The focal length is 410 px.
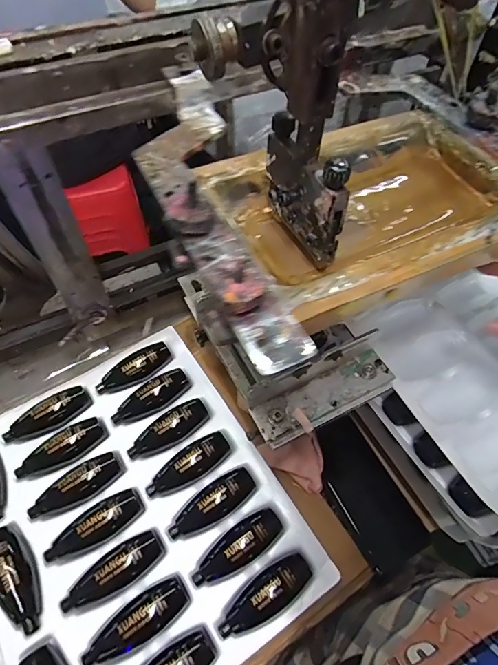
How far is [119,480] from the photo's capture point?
468 mm

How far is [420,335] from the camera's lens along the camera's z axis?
0.476m

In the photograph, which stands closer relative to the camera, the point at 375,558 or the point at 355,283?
the point at 355,283

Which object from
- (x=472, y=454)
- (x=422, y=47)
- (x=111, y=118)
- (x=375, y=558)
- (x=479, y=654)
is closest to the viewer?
(x=479, y=654)

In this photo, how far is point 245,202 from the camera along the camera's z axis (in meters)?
0.320

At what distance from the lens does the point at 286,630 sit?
407mm

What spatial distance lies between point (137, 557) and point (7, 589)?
0.124 metres

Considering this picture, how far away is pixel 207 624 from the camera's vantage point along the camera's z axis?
399 millimetres

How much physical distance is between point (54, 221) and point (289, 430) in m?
0.313

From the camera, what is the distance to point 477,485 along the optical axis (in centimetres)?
34.9

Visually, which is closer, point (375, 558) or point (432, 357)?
point (432, 357)

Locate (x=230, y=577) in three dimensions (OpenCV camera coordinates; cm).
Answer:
(-1.9, 25.1, 42.0)

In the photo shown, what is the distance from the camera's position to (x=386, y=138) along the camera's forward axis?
0.358 meters

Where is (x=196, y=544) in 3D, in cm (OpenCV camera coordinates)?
(-5.5, 22.3, 43.4)

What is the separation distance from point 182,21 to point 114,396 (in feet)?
1.346

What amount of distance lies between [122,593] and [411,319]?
42.8 cm

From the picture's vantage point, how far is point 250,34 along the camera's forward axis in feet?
0.680

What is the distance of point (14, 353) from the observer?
547 mm

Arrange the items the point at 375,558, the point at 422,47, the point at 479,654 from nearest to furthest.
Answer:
1. the point at 479,654
2. the point at 422,47
3. the point at 375,558

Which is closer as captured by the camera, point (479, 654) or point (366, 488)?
point (479, 654)

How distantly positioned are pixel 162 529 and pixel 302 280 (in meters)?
0.318

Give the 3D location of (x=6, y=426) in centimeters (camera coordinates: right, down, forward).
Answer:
(-29.4, 11.4, 49.9)

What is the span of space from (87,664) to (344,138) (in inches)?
20.48
